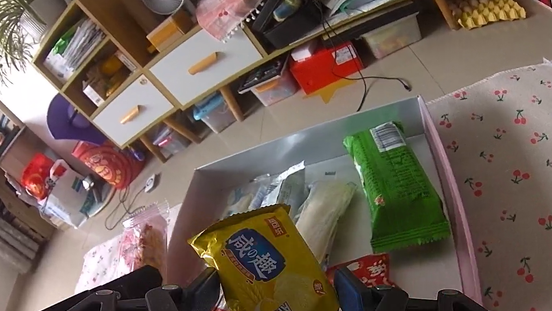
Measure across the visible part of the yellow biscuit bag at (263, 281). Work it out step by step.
True size ≈ 4.6 cm
Opposite edges: (226, 302), (313, 256)
Apparent size = √((313 − 226)² + (302 − 256)²) = 98 px
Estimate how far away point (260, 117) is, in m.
1.103
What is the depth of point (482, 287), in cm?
16.1
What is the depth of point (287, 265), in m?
0.138
